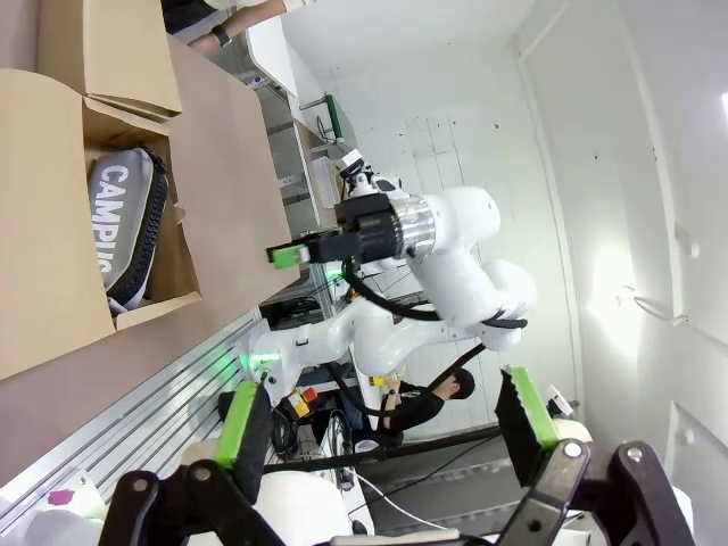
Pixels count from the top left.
1. From the camera, how far is the spot at [476, 422]? In cm, please.
359 cm.
2. For the spot at [247, 437] and the spot at [455, 124], which is farther from the camera?
The spot at [455, 124].
3. What's the depth to the spot at [493, 36]? In cm, please.
281 cm.
4. What's the 3D distance the spot at [317, 291] to the spot at [493, 36]? In cm, please.
248 cm.
5. Please report the distance between the lens and the spot at [472, 474]. In cm, please.
318 cm.
6. Please give distance of the spot at [476, 422] from the spot at [455, 124]. In cm, please.
265 cm.
